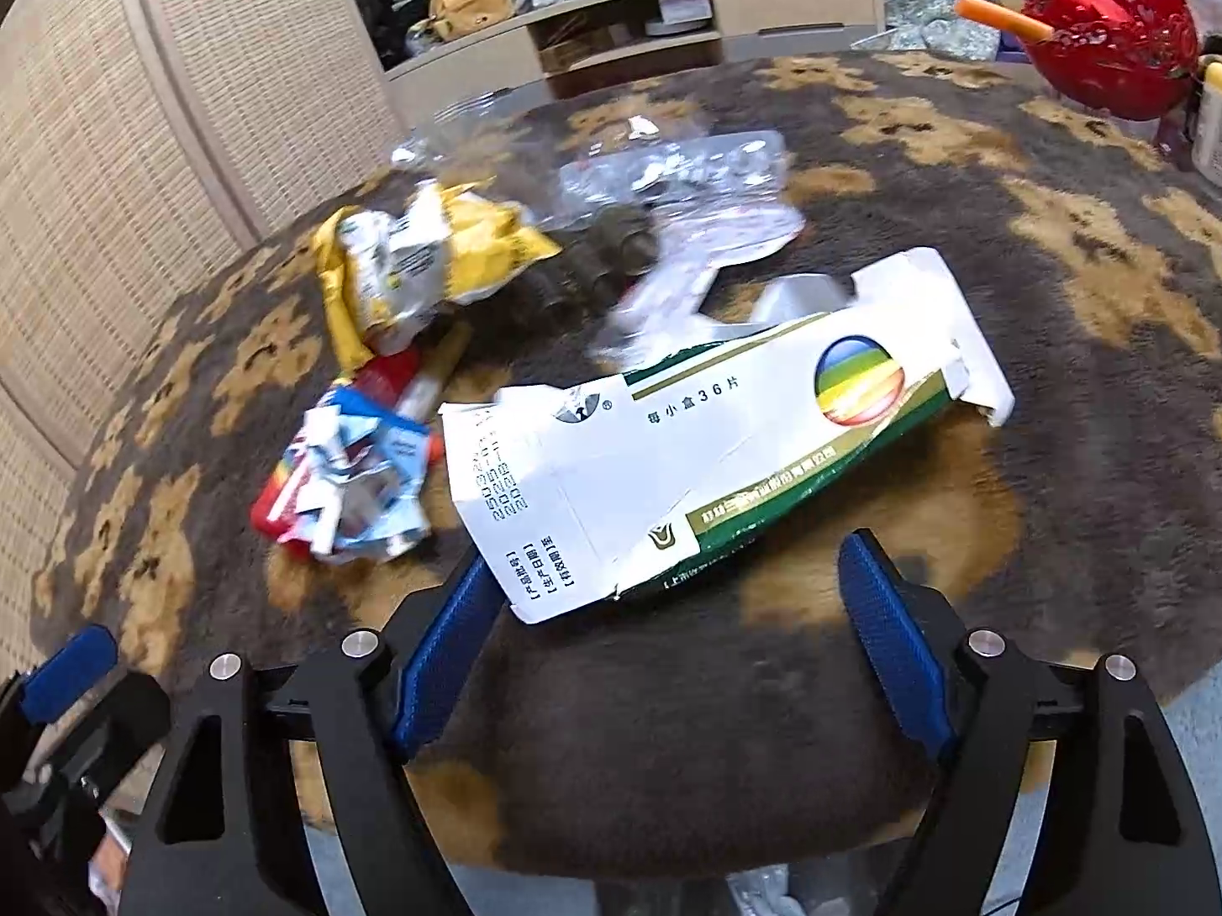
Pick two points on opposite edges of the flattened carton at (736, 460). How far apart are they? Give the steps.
True span ≈ 4.2 cm
Edge pixels: (698, 345), (760, 531)
Span in the image = sqrt((760 - 698)^2 + (531 - 345)^2) = 196 px
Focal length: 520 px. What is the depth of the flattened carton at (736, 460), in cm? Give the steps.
Distance from the camera = focal length * true span / span in the image = 520 * 4.2 / 196 = 11.1 cm
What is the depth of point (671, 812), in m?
0.09
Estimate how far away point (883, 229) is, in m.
0.20
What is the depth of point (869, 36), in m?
1.14
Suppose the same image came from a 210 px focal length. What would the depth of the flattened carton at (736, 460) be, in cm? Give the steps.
Distance from the camera = focal length * true span / span in the image = 210 * 4.2 / 196 = 4.5 cm
